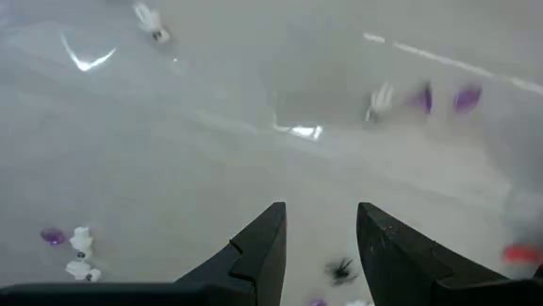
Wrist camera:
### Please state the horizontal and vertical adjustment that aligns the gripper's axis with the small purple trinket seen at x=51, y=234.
11.1 inches left / 5.0 inches down.

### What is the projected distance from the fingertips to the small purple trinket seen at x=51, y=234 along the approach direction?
7.4 inches.

